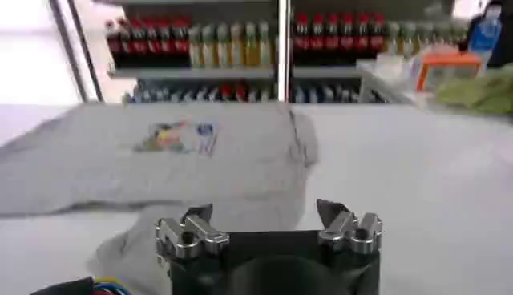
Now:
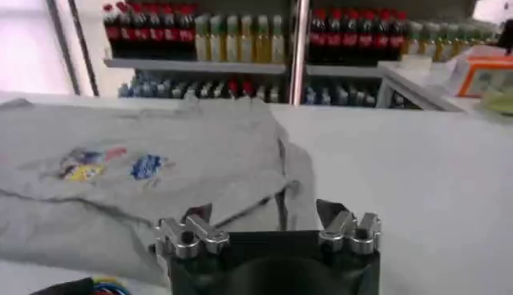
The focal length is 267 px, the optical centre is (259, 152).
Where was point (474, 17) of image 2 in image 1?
[453, 14]
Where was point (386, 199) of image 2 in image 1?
[318, 173]
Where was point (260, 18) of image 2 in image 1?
[248, 26]
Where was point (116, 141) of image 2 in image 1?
[114, 139]
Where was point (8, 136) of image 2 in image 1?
[29, 139]
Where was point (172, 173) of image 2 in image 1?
[155, 161]
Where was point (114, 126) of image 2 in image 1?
[113, 128]
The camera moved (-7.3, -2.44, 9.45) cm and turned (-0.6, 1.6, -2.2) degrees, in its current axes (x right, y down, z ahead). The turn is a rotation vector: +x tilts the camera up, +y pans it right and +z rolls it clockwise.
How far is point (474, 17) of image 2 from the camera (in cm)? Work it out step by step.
Match in image 1: (453, 14)
Lens distortion: small
Corrected for the turn = (453, 14) rotated by (0.6, -1.6, 2.2) degrees = (448, 21)
Parallax in x = 448 − 474 = -26 px
Pixels from centre = 448 − 259 = 189 px
Depth = (focal length × move right − pixels from centre × move ahead) / parallax = (267 × (-7.3) − 189 × 9.45) / (-26) = (-1949.1 − 1786.05) / (-26) = -3735.15 / (-26) = 143.7 cm
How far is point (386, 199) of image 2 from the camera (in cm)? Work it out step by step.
Match in image 1: (318, 173)
Lens distortion: small
Corrected for the turn = (318, 173) rotated by (0.6, -1.6, 2.2) degrees = (309, 172)
Parallax in x = 309 − 386 = -77 px
Pixels from centre = 309 − 259 = 50 px
Depth = (focal length × move right − pixels from centre × move ahead) / parallax = (267 × (-7.3) − 50 × 9.45) / (-77) = (-1949.1 − 472.5) / (-77) = -2421.6 / (-77) = 31.4 cm
